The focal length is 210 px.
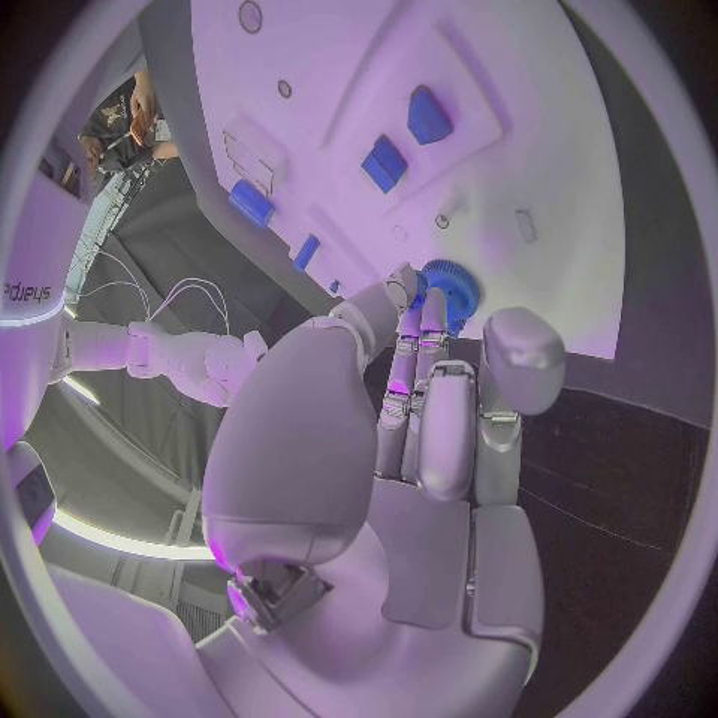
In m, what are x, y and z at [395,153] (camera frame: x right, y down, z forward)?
(0.019, -0.098, 0.096)

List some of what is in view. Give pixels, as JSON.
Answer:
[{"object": "gear", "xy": [448, 289]}]

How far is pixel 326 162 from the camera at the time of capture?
13.7cm

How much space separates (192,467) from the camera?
3.130ft

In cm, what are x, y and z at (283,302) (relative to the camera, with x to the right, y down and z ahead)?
(-51.2, -30.1, 124.3)

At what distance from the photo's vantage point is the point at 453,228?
0.127m

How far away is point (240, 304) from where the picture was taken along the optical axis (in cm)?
112.2

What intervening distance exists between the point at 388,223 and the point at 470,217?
2.92 inches

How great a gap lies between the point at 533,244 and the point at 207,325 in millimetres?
1407

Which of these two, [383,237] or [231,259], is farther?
[231,259]

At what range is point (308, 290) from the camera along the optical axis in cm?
56.0

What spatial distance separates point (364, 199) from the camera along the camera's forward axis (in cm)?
15.2

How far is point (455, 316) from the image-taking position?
0.600 feet

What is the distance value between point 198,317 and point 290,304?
600 mm

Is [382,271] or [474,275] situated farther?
[382,271]

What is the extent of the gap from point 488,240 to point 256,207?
27.4 cm

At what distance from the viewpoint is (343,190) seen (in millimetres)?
156

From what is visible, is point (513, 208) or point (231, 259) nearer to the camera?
point (513, 208)
